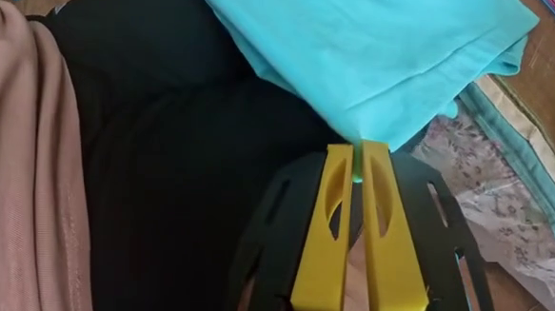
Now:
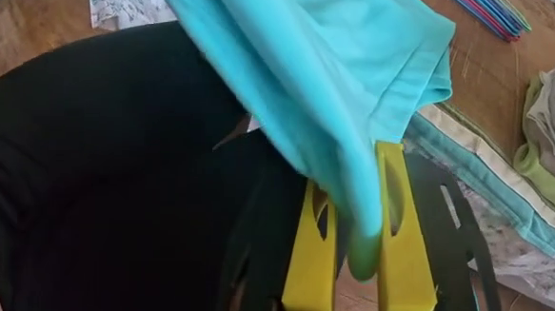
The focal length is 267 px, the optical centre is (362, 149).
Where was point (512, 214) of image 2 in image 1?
[552, 212]
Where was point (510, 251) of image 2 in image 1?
[541, 252]
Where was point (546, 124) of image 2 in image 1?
out of view
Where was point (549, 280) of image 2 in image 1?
out of view
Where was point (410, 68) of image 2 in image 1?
[480, 46]
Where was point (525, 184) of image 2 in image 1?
out of view
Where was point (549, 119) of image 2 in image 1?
out of view
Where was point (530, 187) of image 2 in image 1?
out of view
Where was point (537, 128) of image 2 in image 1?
out of view
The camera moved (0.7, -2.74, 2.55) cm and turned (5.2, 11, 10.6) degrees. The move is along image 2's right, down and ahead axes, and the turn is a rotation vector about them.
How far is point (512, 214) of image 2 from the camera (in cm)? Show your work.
Same point in image 1: (552, 212)
Lens distortion: too large to triangulate
Depth ≈ 48.2 cm
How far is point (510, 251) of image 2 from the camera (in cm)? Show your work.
Same point in image 1: (541, 252)
Lens distortion: too large to triangulate
Depth ≈ 58.2 cm
